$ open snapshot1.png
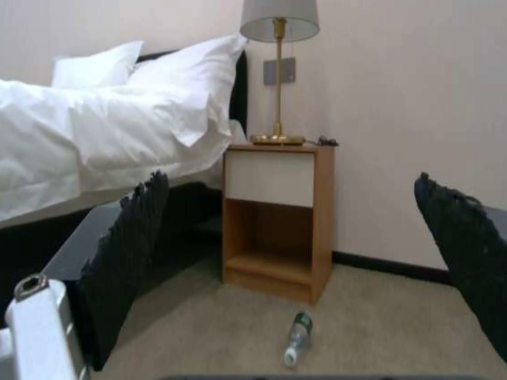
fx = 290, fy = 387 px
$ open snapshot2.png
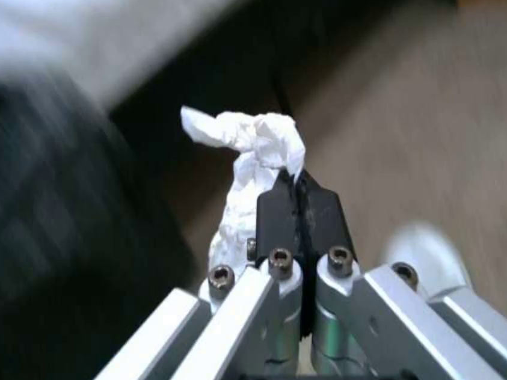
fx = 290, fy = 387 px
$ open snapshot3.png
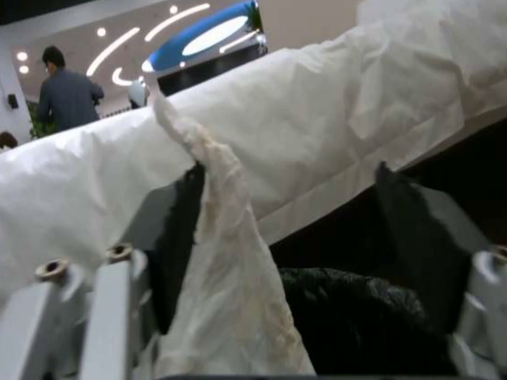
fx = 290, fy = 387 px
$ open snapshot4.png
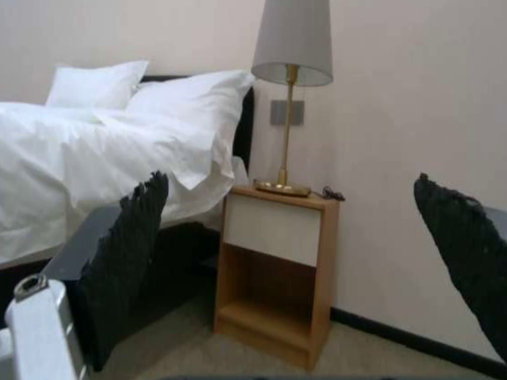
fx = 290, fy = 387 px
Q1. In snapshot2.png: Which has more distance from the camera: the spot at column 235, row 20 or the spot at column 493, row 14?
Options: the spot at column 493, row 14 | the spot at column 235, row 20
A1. the spot at column 493, row 14

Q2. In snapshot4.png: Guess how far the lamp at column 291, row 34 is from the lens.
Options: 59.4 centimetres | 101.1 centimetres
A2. 101.1 centimetres

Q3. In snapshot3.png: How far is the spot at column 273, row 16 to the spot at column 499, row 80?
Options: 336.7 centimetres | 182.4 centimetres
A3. 336.7 centimetres

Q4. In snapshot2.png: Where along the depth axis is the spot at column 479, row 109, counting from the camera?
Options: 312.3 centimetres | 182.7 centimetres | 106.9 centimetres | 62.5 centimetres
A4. 62.5 centimetres

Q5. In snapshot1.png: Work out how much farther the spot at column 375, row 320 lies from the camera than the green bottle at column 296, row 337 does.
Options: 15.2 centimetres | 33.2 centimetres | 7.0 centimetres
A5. 15.2 centimetres

